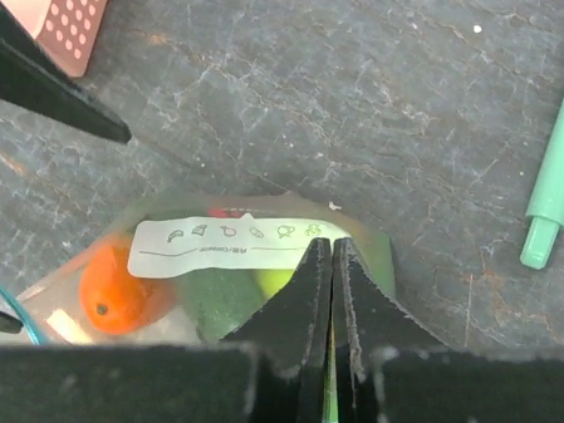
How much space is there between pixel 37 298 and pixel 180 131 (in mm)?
179

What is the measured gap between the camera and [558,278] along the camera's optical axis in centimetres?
39.9

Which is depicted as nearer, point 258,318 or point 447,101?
point 258,318

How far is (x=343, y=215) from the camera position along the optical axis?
440mm

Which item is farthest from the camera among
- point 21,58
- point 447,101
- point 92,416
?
point 447,101

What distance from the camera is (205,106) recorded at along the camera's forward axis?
48.4 cm

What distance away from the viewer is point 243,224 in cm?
31.7

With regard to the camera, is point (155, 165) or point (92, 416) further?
point (155, 165)

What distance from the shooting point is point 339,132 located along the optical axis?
1.497 ft

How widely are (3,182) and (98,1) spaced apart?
0.602 feet

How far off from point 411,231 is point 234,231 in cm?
17.4

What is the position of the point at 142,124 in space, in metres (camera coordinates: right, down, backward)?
(-0.121, -0.077, -0.491)

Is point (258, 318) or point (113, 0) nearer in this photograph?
point (258, 318)

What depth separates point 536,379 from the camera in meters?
0.032

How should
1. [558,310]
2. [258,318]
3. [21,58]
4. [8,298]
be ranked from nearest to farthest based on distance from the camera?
1. [258,318]
2. [21,58]
3. [558,310]
4. [8,298]

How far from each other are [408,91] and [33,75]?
1.015ft

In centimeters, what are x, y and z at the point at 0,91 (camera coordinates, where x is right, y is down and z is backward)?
(-12.5, -5.4, -25.3)

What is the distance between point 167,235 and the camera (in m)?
0.316

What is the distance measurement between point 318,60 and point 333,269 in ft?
1.268

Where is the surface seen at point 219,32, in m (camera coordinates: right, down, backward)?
(-0.056, -0.165, -0.499)

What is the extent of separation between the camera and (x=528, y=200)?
0.415 meters

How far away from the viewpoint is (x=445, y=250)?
0.419 meters

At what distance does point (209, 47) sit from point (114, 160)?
5.16 inches
